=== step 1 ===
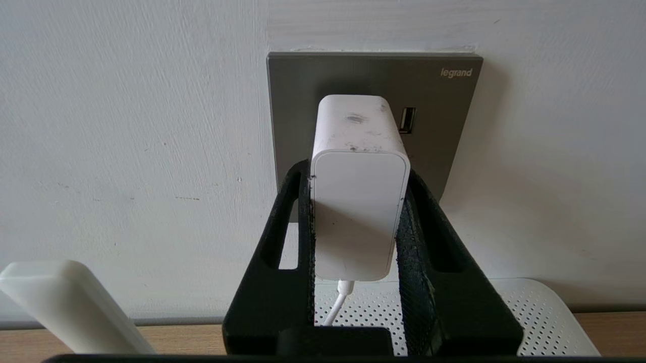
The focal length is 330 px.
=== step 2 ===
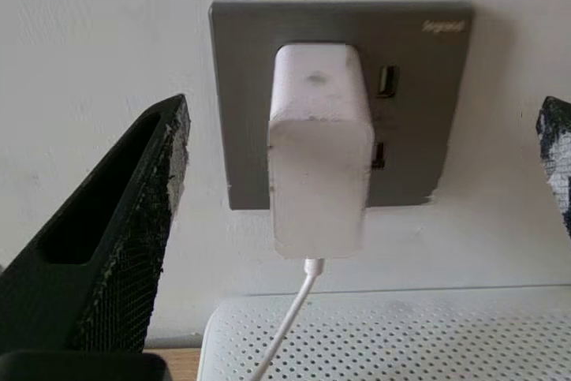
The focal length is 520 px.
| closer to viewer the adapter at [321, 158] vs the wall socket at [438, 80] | the adapter |
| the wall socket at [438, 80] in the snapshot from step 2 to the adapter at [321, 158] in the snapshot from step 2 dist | 62 mm |
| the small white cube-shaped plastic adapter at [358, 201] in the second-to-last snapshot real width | 29 mm |
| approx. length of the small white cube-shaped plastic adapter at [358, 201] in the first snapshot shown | 70 mm |
